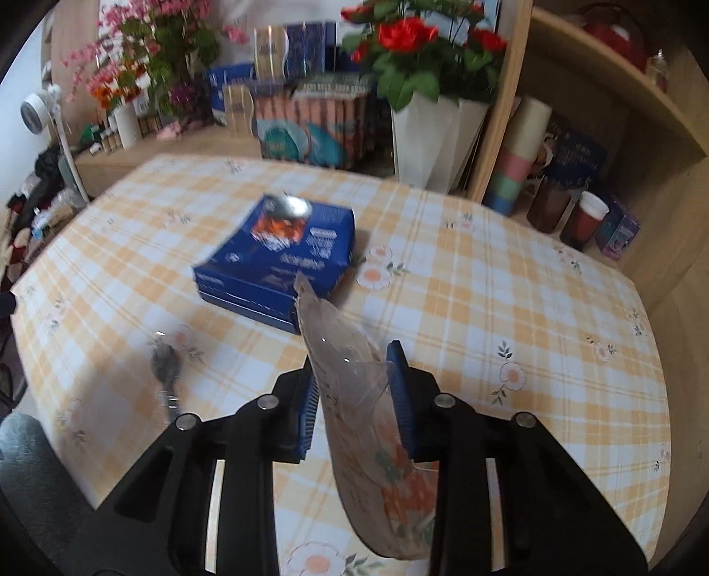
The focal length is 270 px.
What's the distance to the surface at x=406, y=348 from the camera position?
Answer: I'd say 23 centimetres.
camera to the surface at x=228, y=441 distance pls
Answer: Its depth is about 6 centimetres.
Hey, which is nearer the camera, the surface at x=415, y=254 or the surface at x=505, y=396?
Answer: The surface at x=505, y=396, I think.
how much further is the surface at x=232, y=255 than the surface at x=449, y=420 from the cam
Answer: About 20 centimetres.
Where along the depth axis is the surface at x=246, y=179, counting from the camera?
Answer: Around 42 centimetres.
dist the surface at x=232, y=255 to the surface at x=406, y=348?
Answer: ~20 centimetres
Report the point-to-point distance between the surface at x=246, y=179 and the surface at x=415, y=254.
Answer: Roughly 32 centimetres.
